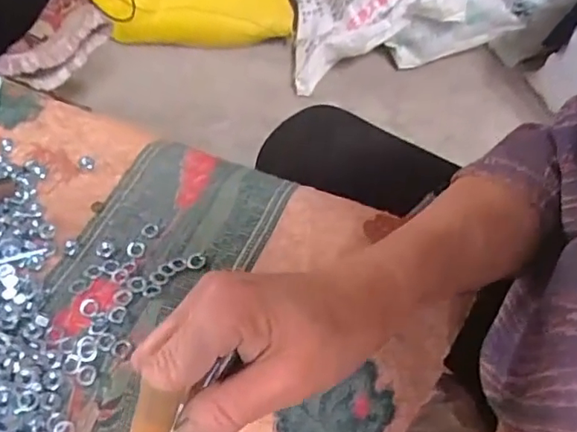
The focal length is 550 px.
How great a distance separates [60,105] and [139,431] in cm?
38.1

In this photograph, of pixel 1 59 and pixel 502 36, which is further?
pixel 502 36

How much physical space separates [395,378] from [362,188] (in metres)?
0.27

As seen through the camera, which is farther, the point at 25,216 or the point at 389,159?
the point at 389,159

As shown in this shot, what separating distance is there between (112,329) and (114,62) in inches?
48.05

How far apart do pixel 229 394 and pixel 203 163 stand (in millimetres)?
281

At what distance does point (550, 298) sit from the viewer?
0.32 metres

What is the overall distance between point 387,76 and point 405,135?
235mm

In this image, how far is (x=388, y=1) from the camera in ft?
4.99

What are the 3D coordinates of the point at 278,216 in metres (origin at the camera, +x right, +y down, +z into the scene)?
(-0.009, 0.000, 0.434)

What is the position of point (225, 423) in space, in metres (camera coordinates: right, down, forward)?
(-0.026, 0.087, 0.226)

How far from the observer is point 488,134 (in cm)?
131.2

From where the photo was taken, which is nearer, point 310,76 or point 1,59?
point 1,59

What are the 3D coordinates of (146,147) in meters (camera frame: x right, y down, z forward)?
(-0.125, -0.059, 0.477)

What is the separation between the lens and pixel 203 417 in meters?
0.23

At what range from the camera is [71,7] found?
40.28 inches

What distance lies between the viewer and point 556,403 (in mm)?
280

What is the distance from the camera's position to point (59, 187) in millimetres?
455

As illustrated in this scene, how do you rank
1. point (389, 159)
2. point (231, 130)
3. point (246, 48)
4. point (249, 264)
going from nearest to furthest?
point (249, 264) → point (389, 159) → point (231, 130) → point (246, 48)

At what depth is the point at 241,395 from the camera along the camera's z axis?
22.9 centimetres

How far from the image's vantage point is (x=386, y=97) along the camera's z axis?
4.671 ft

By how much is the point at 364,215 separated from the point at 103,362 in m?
0.23

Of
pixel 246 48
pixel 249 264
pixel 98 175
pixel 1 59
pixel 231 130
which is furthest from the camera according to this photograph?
pixel 246 48
